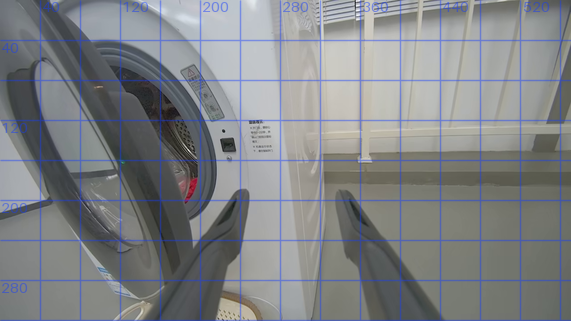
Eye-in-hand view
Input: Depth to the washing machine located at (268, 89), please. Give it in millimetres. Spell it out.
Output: two hundred seventy-six millimetres
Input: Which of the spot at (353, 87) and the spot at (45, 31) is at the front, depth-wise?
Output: the spot at (45, 31)
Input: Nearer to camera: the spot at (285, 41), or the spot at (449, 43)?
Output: the spot at (285, 41)
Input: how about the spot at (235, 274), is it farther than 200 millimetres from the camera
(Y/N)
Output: Y
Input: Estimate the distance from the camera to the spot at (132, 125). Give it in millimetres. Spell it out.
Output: one hundred eighty-four millimetres
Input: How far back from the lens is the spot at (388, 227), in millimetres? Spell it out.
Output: eight hundred thirty-six millimetres
